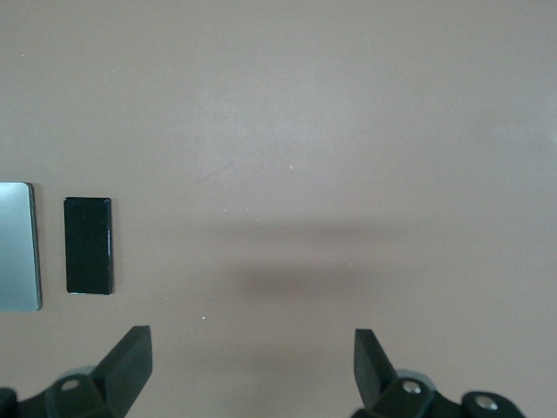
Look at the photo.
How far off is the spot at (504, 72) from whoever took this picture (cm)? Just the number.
51.6
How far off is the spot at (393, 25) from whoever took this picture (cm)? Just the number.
51.2
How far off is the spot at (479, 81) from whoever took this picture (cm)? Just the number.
51.8
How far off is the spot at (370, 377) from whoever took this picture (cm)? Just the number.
12.1
